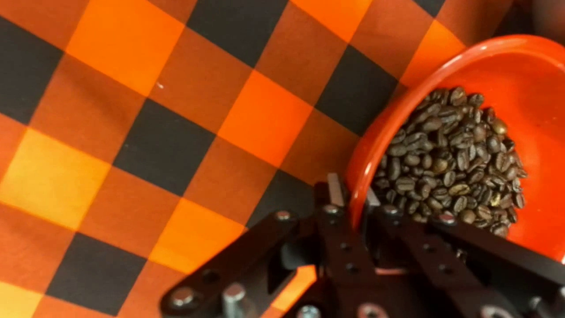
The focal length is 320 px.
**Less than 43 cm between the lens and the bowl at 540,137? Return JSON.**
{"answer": true}

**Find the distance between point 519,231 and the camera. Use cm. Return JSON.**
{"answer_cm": 20.9}

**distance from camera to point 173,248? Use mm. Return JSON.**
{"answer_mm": 187}

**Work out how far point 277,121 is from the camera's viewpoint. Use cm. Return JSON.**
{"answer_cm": 18.3}

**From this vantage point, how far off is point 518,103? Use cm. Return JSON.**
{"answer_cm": 18.5}

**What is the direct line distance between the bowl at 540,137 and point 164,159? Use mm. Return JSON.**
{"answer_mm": 218}

